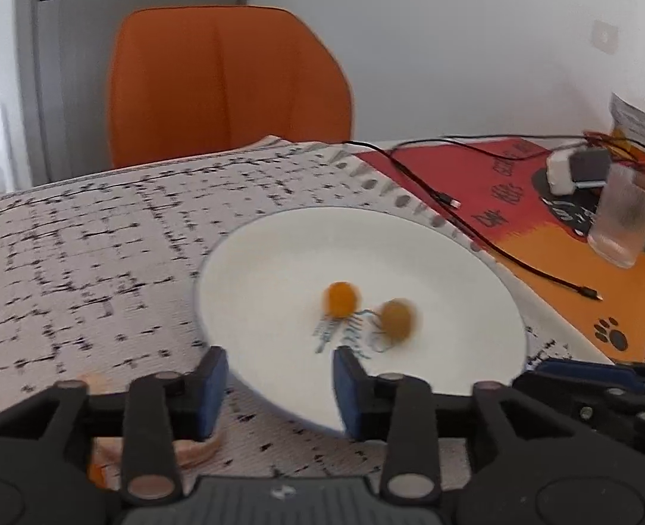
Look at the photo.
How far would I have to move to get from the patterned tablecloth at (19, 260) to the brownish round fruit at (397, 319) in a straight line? about 285 millimeters
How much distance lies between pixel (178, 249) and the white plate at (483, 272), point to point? about 230 millimeters
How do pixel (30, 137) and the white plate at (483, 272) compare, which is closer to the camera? the white plate at (483, 272)
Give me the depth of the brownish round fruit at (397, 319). about 276 millimeters
